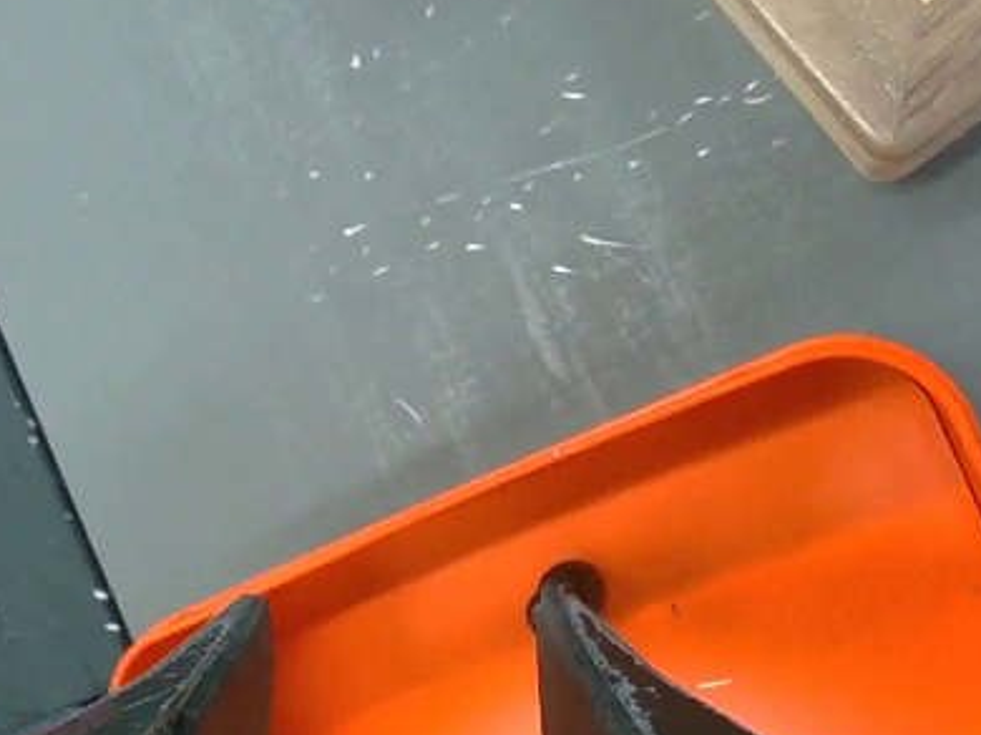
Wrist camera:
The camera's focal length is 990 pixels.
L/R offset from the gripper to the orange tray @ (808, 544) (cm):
right by 9
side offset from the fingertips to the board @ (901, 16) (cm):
right by 9
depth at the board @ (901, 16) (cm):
18
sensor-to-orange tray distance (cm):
22
